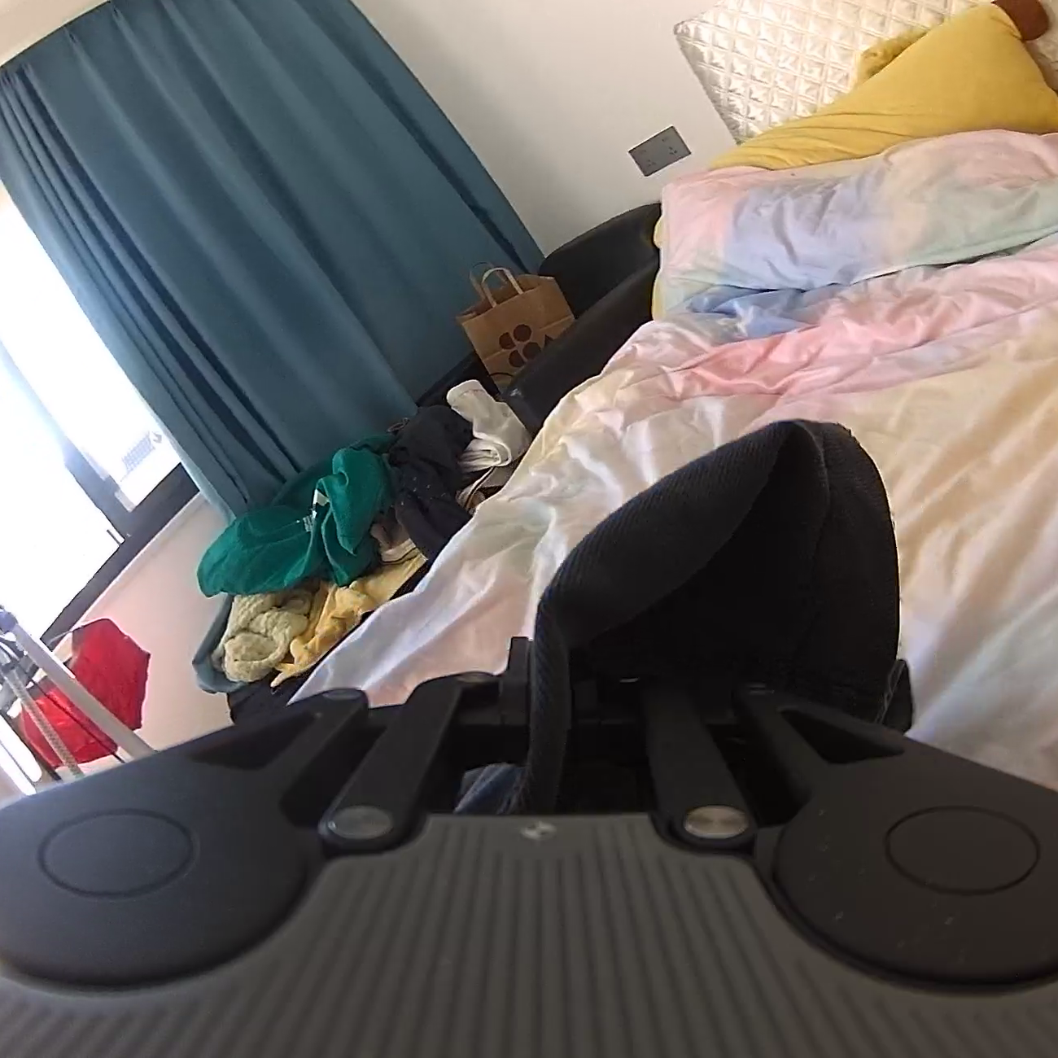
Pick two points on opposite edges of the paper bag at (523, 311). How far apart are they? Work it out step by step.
Actual size ≈ 28.8 cm
Opposite edges: (472, 344), (558, 289)
Size in the image = √((558 − 472)² + (344 − 289)²) = 102 px
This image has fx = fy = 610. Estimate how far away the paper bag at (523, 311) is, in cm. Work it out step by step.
Distance from the camera = focal length × actual size / size in the image = 610 × 28.8 / 102 = 172.2 cm
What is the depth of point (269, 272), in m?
1.546
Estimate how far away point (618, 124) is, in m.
1.387
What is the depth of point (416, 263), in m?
1.787
